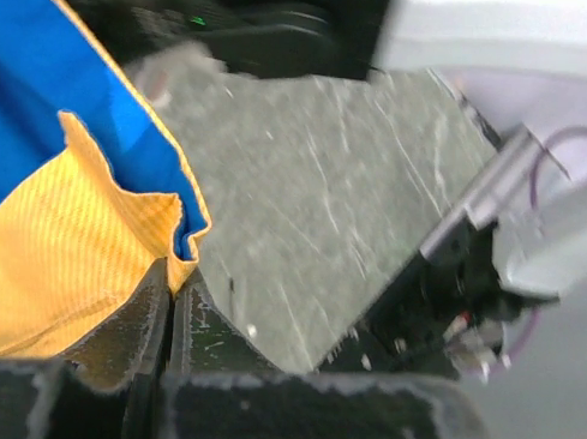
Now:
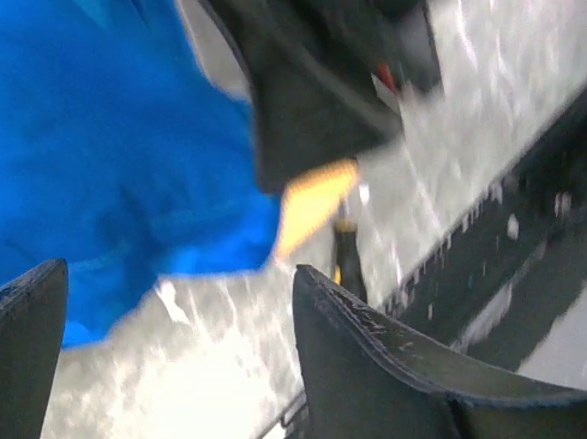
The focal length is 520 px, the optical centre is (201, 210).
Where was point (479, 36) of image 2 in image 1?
[340, 213]
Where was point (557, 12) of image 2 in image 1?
[394, 200]
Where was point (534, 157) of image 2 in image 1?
[381, 307]
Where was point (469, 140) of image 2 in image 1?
[333, 292]
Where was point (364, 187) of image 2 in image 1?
[252, 328]
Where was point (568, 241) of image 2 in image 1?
[406, 372]
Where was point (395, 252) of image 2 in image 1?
hidden
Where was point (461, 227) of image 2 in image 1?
[327, 361]
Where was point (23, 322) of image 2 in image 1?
on the gripper
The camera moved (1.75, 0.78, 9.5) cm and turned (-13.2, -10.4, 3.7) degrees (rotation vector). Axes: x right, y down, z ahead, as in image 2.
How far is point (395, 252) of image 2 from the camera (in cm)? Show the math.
Match in image 1: hidden, so can't triangulate
Estimated depth: about 41.7 cm
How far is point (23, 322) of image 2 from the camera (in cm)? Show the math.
Match in image 1: it moves with the camera, so can't triangulate
Estimated depth: about 11.2 cm
